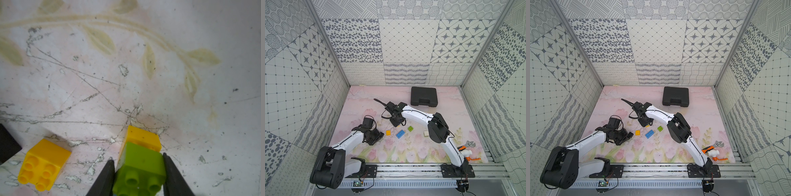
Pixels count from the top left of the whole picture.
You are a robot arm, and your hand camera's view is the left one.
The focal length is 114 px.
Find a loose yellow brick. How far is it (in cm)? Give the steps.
Pixel: (44, 163)
Opposite edges: (25, 157), (58, 174)
Size in pixels = √((58 − 25)² + (174 − 157)²) = 37 px
Physical size ≈ 3.1 cm
Distance from the camera = focal length × physical size ÷ size in pixels = 114 × 3.1 ÷ 37 = 9.6 cm
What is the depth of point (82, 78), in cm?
10.1
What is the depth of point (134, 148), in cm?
8.8
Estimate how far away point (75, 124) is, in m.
0.113
